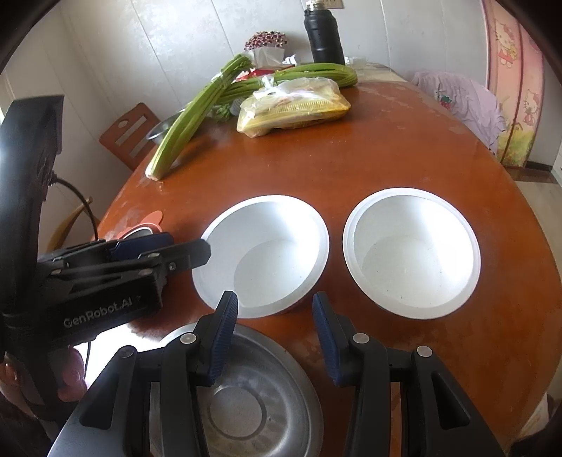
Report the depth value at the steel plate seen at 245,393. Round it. Around 6 in.
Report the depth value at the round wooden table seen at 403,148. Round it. Around 10 in.
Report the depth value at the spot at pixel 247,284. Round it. Around 8 in.
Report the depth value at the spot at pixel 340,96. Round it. Around 13 in.
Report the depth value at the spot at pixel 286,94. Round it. Around 14 in.
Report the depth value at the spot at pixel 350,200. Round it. Around 9 in.
